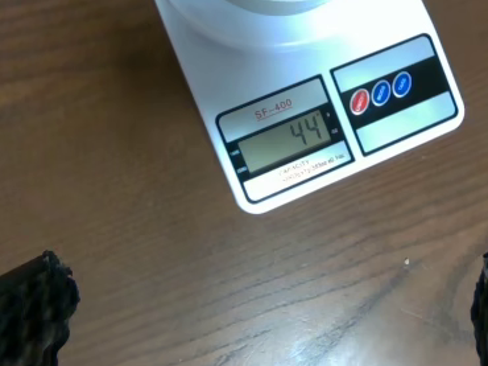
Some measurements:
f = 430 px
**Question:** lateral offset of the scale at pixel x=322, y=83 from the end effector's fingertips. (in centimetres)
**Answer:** Right: 2.7 cm

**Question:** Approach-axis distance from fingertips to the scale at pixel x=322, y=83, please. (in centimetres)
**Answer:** 17.1 cm

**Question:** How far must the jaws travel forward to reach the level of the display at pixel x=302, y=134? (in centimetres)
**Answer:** 15.5 cm

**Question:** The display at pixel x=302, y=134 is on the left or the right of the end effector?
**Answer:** Right

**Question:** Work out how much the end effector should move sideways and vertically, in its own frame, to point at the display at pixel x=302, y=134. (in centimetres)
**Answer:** Right: 1.5 cm / down: 3.8 cm

